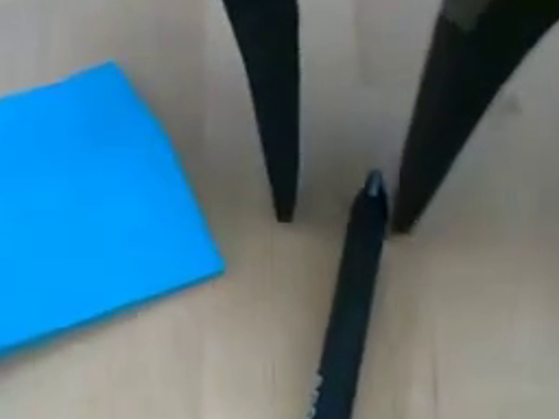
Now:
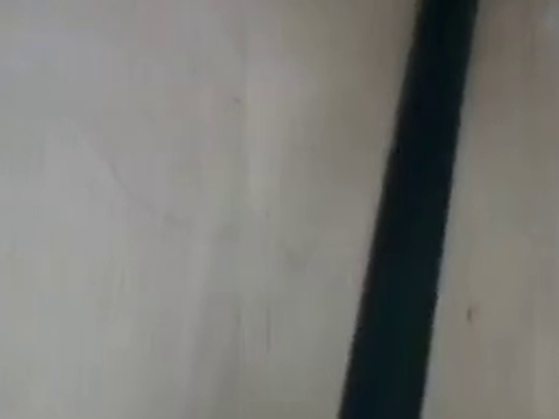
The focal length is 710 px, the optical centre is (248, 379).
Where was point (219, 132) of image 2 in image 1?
out of view
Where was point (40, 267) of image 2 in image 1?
out of view
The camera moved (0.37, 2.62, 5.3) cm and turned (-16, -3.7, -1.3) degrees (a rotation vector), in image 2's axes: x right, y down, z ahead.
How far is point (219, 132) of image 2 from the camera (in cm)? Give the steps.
Same point in image 1: out of view, so can't triangulate
Depth by eye ≈ 11.0 cm
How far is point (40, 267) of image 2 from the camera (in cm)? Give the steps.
Same point in image 1: out of view, so can't triangulate
Depth by eye ≈ 10.8 cm
